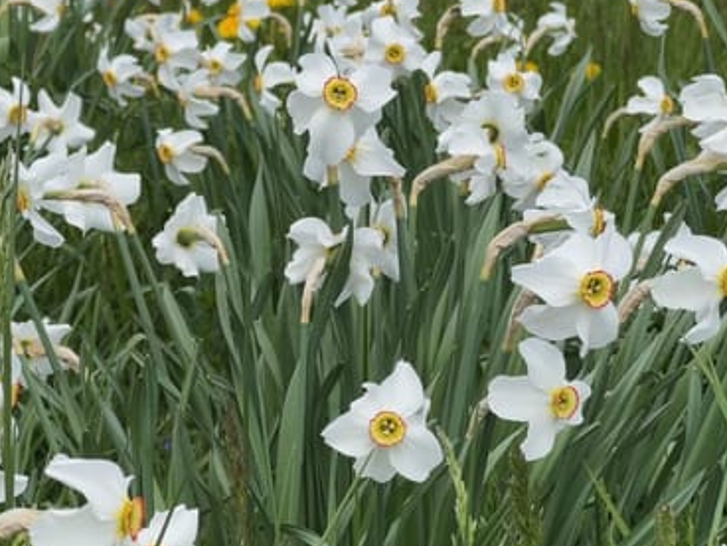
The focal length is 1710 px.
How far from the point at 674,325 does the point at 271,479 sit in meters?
0.55

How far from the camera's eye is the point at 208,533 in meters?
1.91

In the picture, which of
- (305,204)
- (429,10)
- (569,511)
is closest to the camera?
(569,511)

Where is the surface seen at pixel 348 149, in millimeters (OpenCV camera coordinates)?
(-17, -146, 2018)

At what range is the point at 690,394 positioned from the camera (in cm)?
204

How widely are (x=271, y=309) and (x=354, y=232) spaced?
18.4 inches

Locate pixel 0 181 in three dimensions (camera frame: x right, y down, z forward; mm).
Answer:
(-275, -70, 1285)

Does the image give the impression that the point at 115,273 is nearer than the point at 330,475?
No

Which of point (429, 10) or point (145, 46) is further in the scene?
point (429, 10)

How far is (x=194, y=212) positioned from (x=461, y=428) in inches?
19.8

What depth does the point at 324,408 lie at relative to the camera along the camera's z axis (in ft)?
6.87

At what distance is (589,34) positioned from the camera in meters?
4.92

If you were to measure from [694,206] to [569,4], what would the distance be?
305 cm

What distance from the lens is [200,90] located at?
121 inches

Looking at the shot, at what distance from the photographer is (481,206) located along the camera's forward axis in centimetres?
269

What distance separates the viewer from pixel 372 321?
7.38 ft

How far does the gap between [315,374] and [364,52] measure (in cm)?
93

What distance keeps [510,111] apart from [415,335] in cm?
34

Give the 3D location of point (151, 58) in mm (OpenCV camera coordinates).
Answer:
(-505, -510, 4049)

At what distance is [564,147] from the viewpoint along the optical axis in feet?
12.4

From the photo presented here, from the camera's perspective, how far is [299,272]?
2098 millimetres

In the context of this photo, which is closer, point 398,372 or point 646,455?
point 398,372

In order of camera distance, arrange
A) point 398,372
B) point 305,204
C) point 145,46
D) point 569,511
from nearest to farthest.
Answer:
point 398,372 → point 569,511 → point 305,204 → point 145,46
